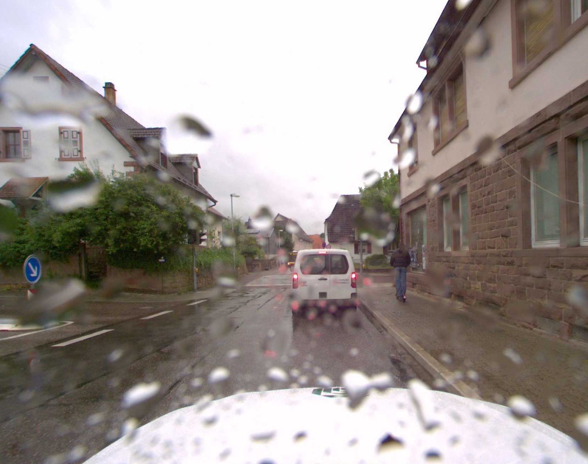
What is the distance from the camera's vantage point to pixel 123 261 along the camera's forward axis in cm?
1633

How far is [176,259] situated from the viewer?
16359 millimetres

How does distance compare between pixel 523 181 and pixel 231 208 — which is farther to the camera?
pixel 231 208

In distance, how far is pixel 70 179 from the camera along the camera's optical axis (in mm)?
15145

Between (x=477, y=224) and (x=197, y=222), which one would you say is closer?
(x=477, y=224)

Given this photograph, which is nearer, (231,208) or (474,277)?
(474,277)

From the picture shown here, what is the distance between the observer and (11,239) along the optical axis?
634 inches

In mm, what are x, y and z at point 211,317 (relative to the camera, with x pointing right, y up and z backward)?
(-2155, -2284, -9387)

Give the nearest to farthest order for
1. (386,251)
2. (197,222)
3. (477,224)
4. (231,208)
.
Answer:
(477,224) < (197,222) < (231,208) < (386,251)

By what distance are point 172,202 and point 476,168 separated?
12.8m

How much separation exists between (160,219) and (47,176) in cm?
784

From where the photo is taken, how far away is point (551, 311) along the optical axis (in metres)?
4.96

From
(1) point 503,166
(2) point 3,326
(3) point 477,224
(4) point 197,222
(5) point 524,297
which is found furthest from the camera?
(4) point 197,222

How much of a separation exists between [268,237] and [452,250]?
50.6 metres

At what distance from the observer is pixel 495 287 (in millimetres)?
6604

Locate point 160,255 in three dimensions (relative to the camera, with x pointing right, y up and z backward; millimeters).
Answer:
(-5930, -1126, -16350)

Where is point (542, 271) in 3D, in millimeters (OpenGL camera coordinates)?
(4105, -630, -5164)

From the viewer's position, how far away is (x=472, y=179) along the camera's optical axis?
7.80m

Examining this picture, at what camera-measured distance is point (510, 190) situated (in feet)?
20.2

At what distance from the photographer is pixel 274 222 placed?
74564 millimetres

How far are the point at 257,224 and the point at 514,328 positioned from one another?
70095 millimetres

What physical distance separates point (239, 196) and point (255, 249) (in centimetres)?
1748

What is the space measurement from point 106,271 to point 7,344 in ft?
32.9
